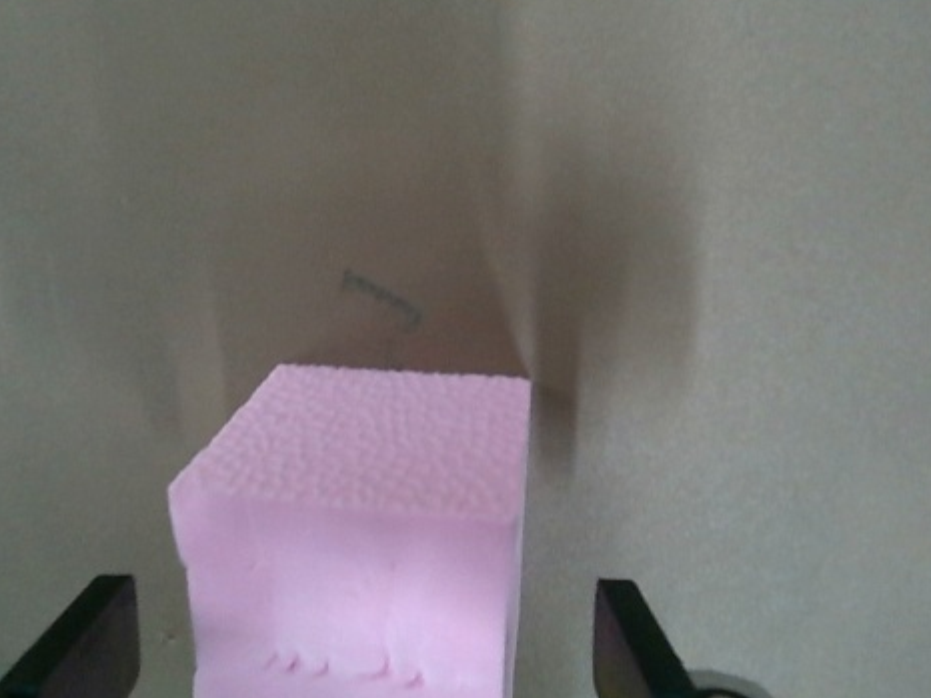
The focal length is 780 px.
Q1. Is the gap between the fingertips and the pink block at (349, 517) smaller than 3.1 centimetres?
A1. no

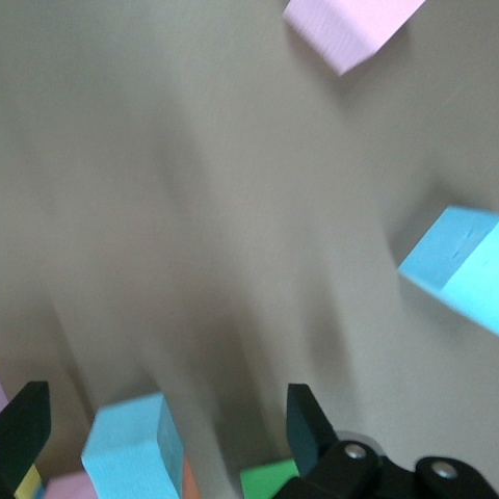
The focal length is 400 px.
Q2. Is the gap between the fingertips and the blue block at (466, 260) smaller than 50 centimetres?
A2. yes

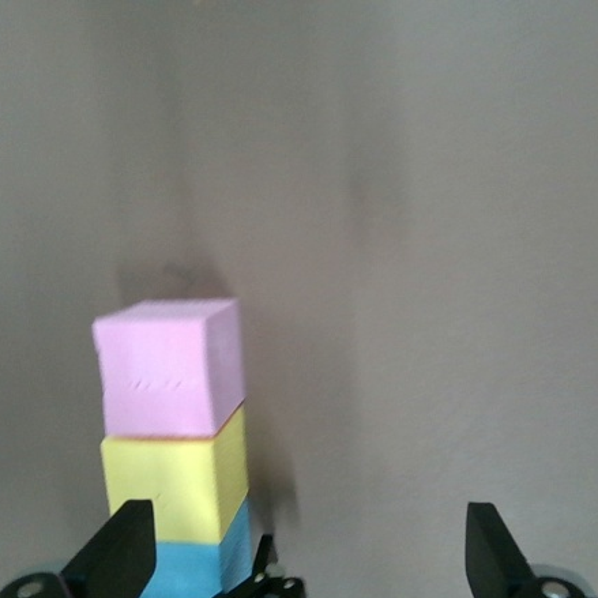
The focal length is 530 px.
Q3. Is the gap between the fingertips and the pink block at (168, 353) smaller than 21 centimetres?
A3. yes

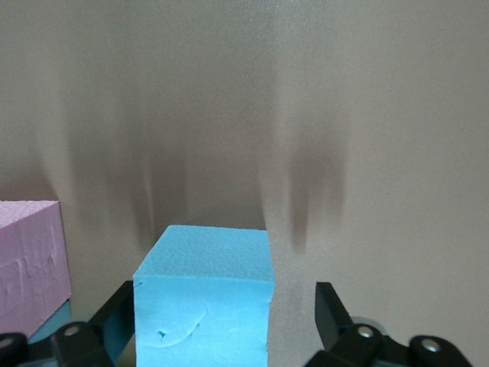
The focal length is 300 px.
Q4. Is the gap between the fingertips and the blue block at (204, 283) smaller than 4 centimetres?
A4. no

